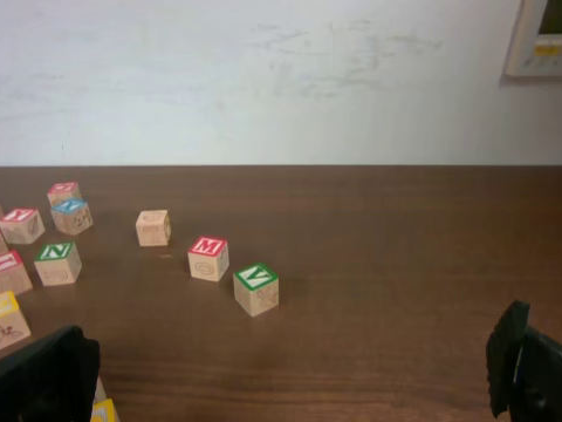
Prompt: What is the depth value of the point at (292, 371), in centimeters? Format: JSON
Response: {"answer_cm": 28.8}

Prompt: Which one is farther, camera-wise: the point at (189, 333) or the point at (70, 342)? Format: JSON
Response: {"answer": "point at (189, 333)"}

Prompt: Compute the norm of the vector from the point at (260, 310) to the point at (292, 371). Measure in centimeters. Format: JSON
Response: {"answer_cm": 6.5}

Prompt: Which of the point at (260, 310) and the point at (83, 272) is at the greater distance from the camera? Format: JSON
Response: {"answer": "point at (83, 272)"}

